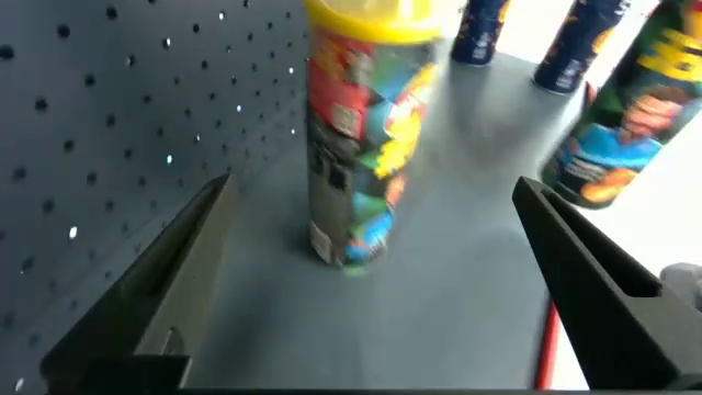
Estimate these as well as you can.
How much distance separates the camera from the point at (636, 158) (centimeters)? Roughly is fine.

Approx. 28 cm.

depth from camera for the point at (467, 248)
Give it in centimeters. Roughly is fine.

Approx. 32 cm.

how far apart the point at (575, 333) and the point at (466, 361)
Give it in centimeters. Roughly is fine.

Approx. 18 cm.

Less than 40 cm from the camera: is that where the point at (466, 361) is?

Yes.

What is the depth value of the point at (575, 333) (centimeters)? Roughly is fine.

Approx. 9 cm.

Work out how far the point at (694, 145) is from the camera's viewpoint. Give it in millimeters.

Approx. 477 mm.

